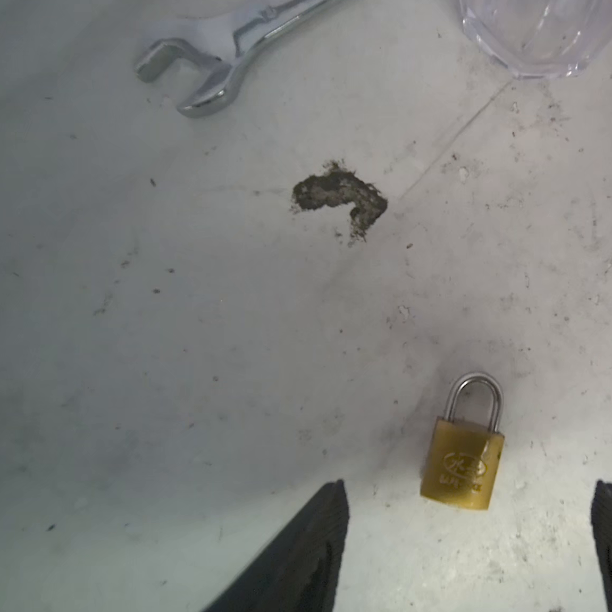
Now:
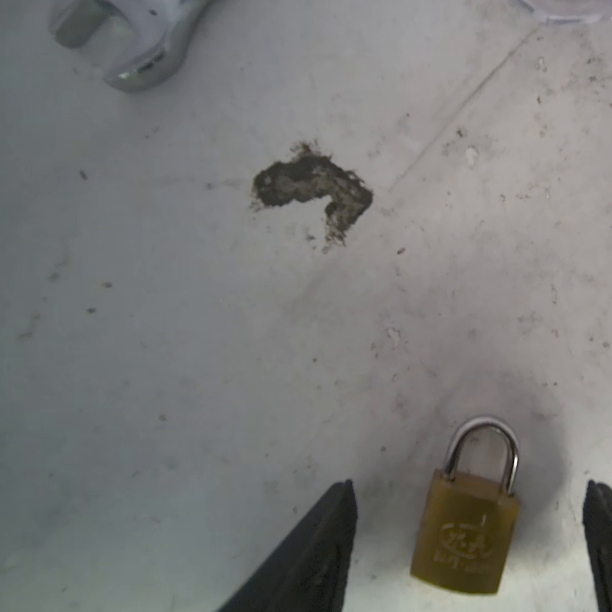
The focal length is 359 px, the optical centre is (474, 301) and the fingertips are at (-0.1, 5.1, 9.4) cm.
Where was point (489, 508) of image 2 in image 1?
[481, 441]
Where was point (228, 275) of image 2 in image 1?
[271, 263]
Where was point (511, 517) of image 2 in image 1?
[497, 448]
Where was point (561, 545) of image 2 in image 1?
[535, 475]
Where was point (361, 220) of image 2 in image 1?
[378, 222]
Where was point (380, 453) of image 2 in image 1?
[393, 405]
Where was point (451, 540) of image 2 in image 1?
[452, 465]
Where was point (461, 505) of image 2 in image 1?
[460, 439]
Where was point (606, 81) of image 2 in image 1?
[563, 121]
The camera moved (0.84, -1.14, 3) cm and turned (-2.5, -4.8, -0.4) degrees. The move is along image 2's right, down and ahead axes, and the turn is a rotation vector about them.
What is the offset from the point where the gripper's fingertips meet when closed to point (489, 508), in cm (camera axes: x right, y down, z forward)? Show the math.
In image 1: (481, 441)
Lens distortion: small
With the camera's turn undone = (481, 441) rotated by (2.5, 4.8, 0.4) degrees = (510, 424)
Parallax in y = 424 - 508 = -84 px
Pixels from centre = 424 - 301 = 123 px
Depth = (focal length * move down - pixels from centre * move ahead) / parallax = (359 * (-1.14) - 123 * 3) / (-84) = (-409.26 - 369) / (-84) = -778.26 / (-84) = 9.3 cm
Right of the camera ≈ 0.4 cm
Down from the camera ≈ 5.0 cm
From the fingertips = (right, down, depth) - fingertips = (0.4, 5.0, 9.3) - (-0.1, 5.1, 9.4) = (0.5, -0.1, -0.1) cm
Between the fingers? yes
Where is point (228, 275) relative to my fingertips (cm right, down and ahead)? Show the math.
In image 1: (271, 263)
Lens distortion: small
With the camera's turn undone = (271, 263) rotated by (2.5, 4.8, 0.4) degrees = (308, 248)
Parallax in x = 308 - 228 = 80 px
Pixels from centre = 308 - 474 = -166 px
Depth = (focal length * move right - pixels from centre * move ahead) / parallax = (359 * 0.84 - (-166) * 3) / 80 = (301.56 - (-498)) / 80 = 799.56 / 80 = 10.0 cm
Right of the camera = (x - centre x) * depth / focal length = (228 - 474) * 10.0 / 359 = -6.9 cm
Down from the camera = (y - centre y) * depth / focal length = (275 - 301) * 10.0 / 359 = -0.7 cm
From the fingertips = (right, down, depth) - fingertips = (-6.9, -0.7, 10.0) - (-0.1, 5.1, 9.4) = (-6.8, -5.8, 0.6) cm
Between the fingers? no
